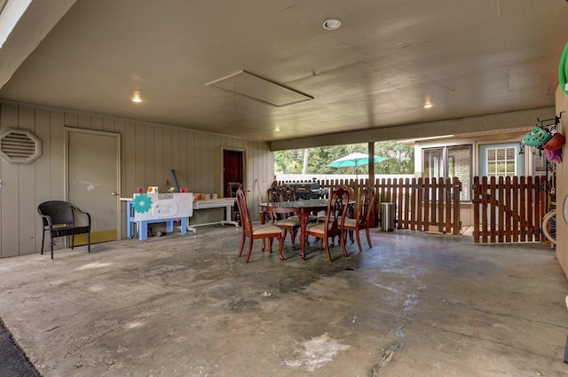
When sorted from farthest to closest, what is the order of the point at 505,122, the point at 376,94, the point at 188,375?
the point at 505,122
the point at 376,94
the point at 188,375

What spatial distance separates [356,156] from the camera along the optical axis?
939 cm

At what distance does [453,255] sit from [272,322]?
3.37m

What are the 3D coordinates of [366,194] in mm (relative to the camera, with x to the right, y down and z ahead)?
(1330, 101, 4746)

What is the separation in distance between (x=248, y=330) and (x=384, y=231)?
521 cm

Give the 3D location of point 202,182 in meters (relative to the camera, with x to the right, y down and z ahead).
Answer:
(-2.09, -0.16, 7.55)

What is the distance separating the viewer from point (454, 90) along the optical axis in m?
4.32

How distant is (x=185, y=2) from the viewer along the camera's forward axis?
7.09 feet

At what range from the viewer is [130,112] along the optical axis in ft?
18.1

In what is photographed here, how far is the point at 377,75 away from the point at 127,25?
9.28 feet

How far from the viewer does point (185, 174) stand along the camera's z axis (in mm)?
7184

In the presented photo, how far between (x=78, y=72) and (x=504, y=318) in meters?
5.01

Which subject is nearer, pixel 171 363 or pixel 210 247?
pixel 171 363

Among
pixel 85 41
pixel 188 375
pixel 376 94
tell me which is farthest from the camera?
pixel 376 94

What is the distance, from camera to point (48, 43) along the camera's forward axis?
2768 mm

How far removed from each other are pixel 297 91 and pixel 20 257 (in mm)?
5028

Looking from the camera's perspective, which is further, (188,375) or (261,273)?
(261,273)

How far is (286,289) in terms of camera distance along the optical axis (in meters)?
3.02

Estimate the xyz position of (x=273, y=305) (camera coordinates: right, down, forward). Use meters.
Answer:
(-0.09, 1.05, 2.62)

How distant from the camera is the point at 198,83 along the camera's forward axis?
4.01 m

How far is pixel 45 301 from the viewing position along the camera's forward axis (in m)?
2.79

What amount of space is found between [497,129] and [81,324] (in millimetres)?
7143

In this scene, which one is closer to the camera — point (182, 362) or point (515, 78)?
point (182, 362)
